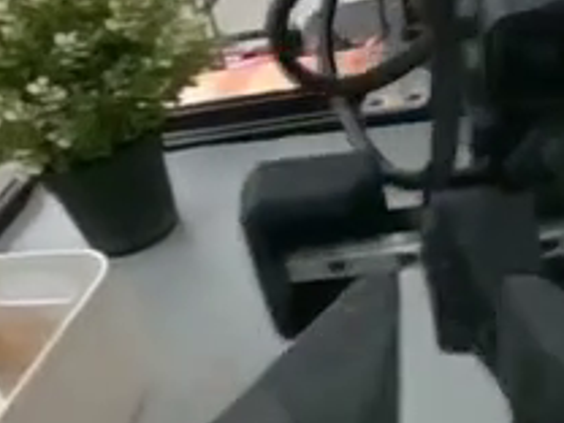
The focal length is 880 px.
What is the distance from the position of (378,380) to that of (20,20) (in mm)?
468

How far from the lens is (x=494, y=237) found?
8.60 inches

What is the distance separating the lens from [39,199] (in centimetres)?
72.2

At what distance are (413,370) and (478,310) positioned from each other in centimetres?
21.1

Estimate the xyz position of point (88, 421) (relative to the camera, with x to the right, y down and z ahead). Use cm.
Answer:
(-9.0, 9.9, 43.3)

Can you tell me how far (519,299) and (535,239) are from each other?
0.127m

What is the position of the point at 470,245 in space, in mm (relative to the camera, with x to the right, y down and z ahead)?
(48, 8, 220)

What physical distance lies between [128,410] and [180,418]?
1.13 inches

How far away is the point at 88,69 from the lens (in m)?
0.511

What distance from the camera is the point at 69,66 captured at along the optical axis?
0.506m

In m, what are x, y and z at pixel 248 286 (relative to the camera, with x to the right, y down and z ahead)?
(-0.019, 0.044, 0.536)

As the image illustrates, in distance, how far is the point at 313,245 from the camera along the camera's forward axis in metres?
0.251

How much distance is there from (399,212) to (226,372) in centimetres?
24.8

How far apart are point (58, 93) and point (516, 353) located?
1.452ft

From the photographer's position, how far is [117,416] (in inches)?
17.95

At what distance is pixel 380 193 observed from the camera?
24.2 centimetres

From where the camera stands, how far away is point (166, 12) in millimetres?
534

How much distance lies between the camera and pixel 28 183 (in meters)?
0.731
